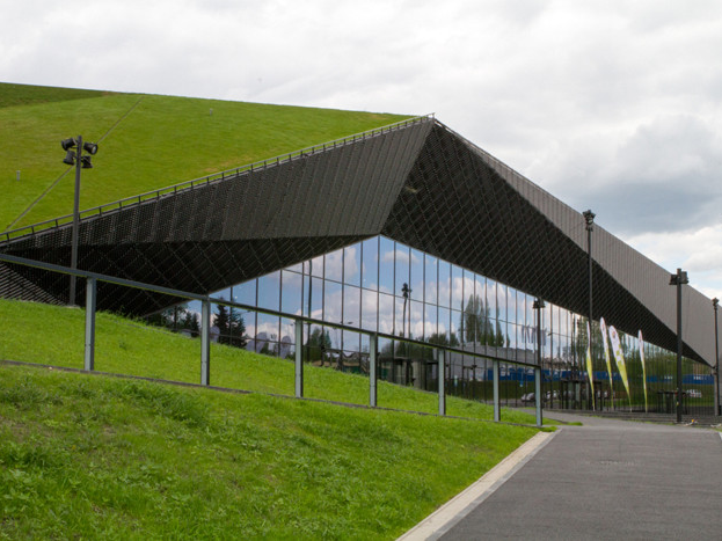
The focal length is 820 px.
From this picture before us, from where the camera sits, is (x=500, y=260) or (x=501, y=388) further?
(x=500, y=260)

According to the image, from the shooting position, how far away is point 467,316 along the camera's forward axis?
45204mm

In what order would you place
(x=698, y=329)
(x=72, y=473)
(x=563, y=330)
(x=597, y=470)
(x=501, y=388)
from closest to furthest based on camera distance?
(x=72, y=473) → (x=597, y=470) → (x=501, y=388) → (x=563, y=330) → (x=698, y=329)

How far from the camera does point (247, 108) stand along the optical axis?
4985 centimetres

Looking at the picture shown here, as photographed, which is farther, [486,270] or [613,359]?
[613,359]

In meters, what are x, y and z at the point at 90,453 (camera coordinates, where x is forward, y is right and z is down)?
(6.62, -2.19, 1.48)

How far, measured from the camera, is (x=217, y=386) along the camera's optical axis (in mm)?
11381

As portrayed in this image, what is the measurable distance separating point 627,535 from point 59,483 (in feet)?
17.2

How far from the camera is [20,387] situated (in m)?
7.31

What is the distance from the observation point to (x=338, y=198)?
32.9 meters

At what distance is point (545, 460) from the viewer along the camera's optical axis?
13234 mm

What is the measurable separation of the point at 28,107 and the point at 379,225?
78.9ft

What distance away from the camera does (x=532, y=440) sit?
1634 cm

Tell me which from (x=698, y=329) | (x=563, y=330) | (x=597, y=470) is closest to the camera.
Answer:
(x=597, y=470)

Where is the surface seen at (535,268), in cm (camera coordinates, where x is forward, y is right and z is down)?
(5073, 1076, -14)

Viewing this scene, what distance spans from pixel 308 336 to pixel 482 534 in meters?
6.65

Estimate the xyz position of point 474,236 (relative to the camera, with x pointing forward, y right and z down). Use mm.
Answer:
(44208, 6092, -1804)

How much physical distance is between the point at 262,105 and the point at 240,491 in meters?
46.7

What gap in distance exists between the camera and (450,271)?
43.2 m

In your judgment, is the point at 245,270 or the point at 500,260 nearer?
the point at 245,270

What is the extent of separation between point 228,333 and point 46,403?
5.30 metres

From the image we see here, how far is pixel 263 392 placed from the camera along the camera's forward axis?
38.8 feet

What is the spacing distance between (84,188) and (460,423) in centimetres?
2078
